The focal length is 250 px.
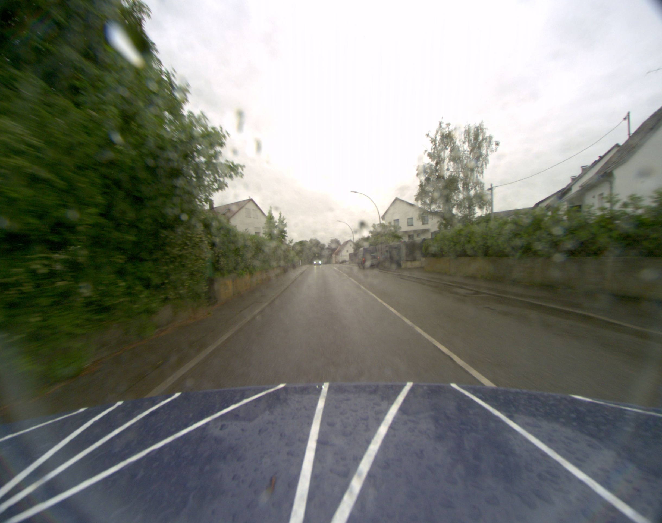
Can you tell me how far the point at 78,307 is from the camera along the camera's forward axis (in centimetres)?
341

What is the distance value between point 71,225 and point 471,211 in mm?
27296

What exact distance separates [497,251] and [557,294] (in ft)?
9.90

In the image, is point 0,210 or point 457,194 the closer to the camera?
point 0,210

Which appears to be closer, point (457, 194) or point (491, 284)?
point (491, 284)

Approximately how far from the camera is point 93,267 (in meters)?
3.72

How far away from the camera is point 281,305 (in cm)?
891

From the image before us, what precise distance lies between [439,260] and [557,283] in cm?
840

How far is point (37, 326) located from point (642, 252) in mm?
11609

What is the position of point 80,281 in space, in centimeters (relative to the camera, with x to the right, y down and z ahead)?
(-382, 30, 371)

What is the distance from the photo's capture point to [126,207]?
15.9 feet

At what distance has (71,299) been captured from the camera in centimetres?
335

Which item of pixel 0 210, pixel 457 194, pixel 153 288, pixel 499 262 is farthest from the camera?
pixel 457 194

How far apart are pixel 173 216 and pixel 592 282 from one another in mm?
10895

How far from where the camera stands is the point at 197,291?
673 cm

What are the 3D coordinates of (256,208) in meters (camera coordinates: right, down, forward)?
(-11.23, -7.88, 36.53)

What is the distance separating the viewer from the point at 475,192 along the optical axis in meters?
23.7

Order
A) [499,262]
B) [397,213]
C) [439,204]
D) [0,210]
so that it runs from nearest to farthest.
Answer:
1. [0,210]
2. [499,262]
3. [439,204]
4. [397,213]

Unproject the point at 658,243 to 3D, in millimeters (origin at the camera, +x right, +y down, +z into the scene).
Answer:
(7452, -421, 5761)

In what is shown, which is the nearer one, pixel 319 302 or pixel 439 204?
pixel 319 302

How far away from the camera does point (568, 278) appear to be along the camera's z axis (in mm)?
7810

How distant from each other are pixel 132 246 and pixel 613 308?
36.2 ft

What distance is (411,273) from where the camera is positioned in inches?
826
